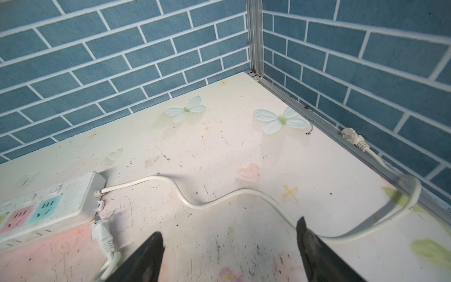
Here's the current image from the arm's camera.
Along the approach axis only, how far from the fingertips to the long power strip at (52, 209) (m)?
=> Around 0.110 meters forward.
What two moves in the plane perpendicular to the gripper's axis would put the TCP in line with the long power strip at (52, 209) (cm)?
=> Move the gripper 26.8 centimeters to the left and 10.0 centimeters down.
